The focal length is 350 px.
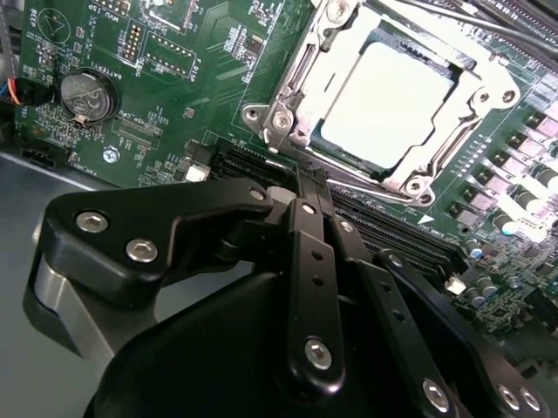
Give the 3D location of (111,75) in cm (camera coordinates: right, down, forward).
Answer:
(-7.1, -5.6, 14.4)

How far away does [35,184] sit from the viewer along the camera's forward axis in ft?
0.507

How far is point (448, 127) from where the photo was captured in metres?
0.146

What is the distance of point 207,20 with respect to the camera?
13.3 cm

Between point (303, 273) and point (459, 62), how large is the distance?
0.369 ft

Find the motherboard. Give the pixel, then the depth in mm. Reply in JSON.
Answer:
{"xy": [205, 87], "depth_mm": 146}

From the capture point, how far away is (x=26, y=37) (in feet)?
0.451

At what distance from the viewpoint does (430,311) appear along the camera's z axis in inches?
3.91

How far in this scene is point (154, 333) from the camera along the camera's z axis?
62 millimetres

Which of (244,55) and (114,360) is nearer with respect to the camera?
(114,360)

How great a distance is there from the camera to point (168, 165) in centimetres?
16.5

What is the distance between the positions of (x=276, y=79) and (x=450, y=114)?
74 mm

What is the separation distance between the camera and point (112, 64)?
0.466ft

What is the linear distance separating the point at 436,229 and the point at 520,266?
0.195ft

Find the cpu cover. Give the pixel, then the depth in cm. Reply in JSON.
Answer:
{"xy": [305, 84], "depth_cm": 13.8}

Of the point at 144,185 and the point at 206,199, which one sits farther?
the point at 144,185

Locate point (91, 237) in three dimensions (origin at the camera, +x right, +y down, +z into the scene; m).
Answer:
(-0.037, 0.006, 0.069)

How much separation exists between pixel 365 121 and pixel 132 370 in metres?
0.124

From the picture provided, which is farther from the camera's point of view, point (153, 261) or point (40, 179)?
point (40, 179)
